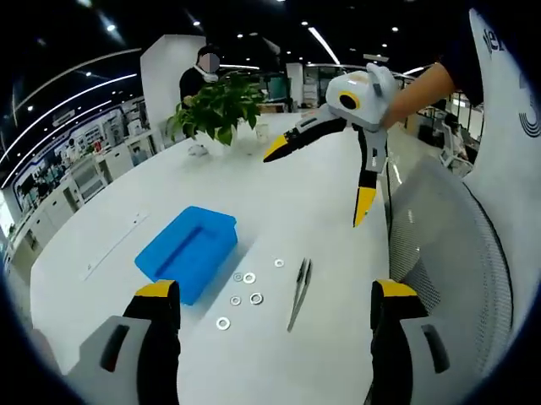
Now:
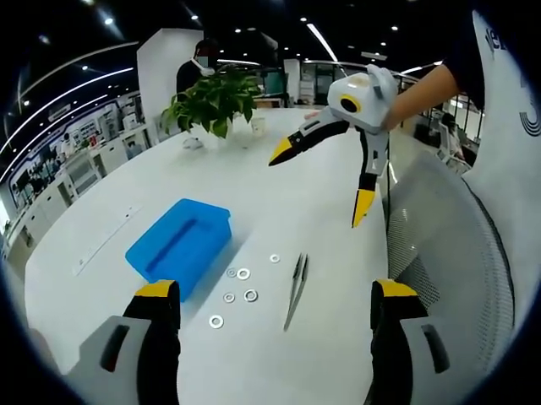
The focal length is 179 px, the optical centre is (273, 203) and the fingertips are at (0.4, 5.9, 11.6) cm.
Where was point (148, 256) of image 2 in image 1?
[157, 262]
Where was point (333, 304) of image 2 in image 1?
[335, 306]
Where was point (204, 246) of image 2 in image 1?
[211, 252]
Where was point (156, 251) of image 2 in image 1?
[165, 256]
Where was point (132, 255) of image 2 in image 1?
[141, 260]
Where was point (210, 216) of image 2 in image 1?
[216, 223]
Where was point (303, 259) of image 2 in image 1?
[306, 264]
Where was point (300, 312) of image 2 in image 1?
[304, 314]
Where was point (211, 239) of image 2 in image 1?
[218, 245]
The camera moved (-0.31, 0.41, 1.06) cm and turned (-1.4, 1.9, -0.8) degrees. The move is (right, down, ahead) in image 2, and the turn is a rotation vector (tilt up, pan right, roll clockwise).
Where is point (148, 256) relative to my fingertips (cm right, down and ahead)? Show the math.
In image 1: (157, 262)
Lens distortion: too large to triangulate
Depth ≈ 24.7 cm
Right of the camera ≈ -22.0 cm
Down from the camera ≈ 9.3 cm
Offset = (right, down, depth) − fingertips = (-22.0, 9.3, 24.7) − (0.4, 5.9, 11.6) = (-22.4, 3.4, 13.1) cm
Would the fingertips close on that exact spot? no
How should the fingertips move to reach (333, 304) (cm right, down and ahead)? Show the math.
In image 1: (335, 306)
Lens distortion: too large to triangulate
Depth ≈ 20.1 cm
Right of the camera ≈ 7.9 cm
Down from the camera ≈ 13.3 cm
Offset = (right, down, depth) − fingertips = (7.9, 13.3, 20.1) − (0.4, 5.9, 11.6) = (7.5, 7.4, 8.5) cm
Would the fingertips close on that exact spot? no
